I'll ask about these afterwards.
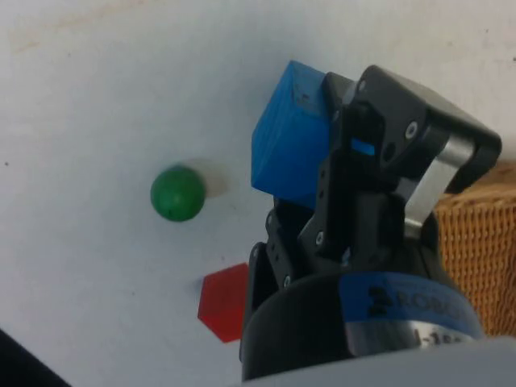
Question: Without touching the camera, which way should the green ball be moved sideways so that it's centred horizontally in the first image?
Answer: Right.

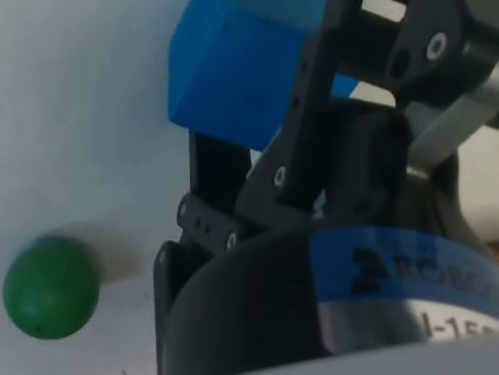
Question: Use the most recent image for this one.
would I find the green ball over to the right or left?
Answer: Left.

